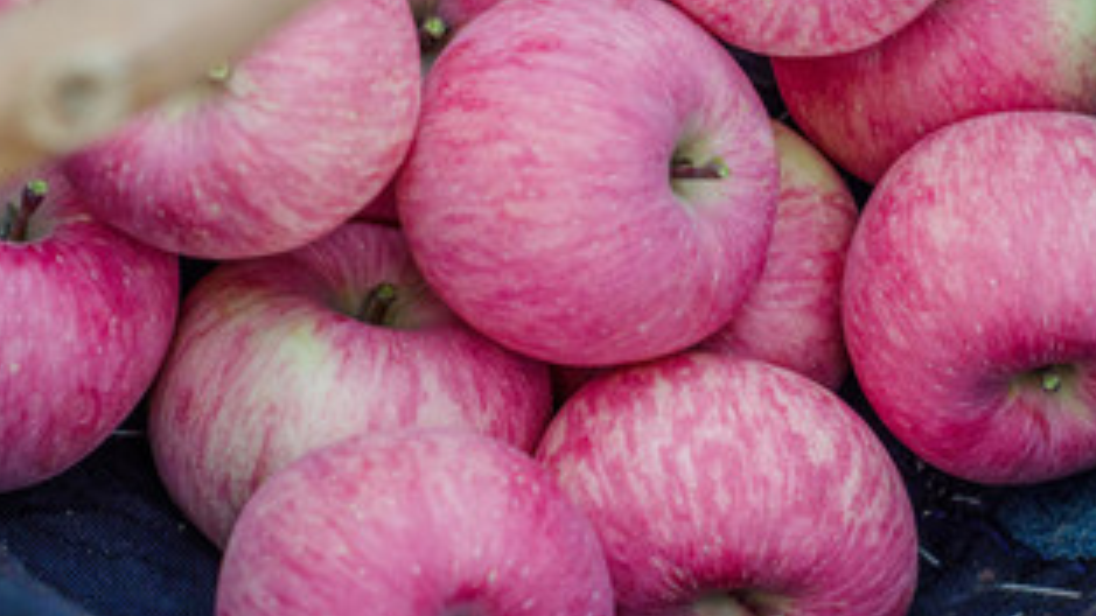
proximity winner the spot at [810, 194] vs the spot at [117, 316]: The spot at [117, 316]
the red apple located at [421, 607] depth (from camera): 0.520m
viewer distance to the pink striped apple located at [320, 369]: 0.571m
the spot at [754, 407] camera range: 0.584m
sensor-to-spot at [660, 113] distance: 0.573m
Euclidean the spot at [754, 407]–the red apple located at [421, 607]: 0.095m
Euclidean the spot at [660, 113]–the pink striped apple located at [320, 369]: 0.089m
